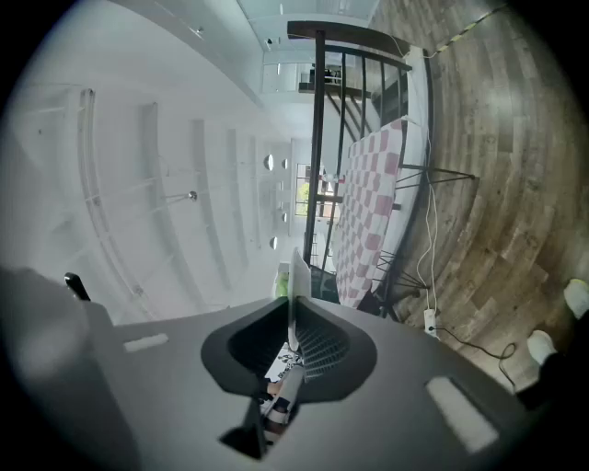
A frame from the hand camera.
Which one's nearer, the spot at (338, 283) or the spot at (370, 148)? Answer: The spot at (370, 148) is closer.
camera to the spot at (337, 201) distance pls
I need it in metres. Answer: I'd estimate 1.26 metres.
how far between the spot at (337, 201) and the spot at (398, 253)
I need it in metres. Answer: It's about 0.84 metres.
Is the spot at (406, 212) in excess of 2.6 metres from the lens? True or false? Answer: False
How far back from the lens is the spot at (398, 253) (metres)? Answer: It's roughly 1.25 metres from the lens.
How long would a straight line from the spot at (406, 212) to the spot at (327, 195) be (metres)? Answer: They're about 0.81 metres apart.
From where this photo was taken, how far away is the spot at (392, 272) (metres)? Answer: It's 1.31 metres away.
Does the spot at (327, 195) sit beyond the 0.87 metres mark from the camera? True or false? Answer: True
